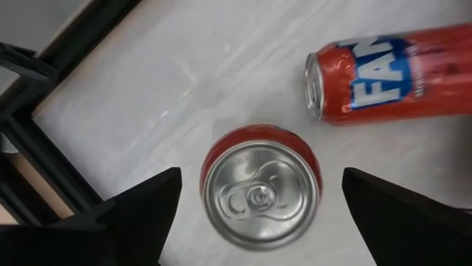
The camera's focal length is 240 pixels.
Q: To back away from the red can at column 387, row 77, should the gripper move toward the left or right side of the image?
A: Left
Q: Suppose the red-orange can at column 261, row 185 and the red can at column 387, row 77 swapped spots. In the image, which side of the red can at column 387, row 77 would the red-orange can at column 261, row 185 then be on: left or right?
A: Right
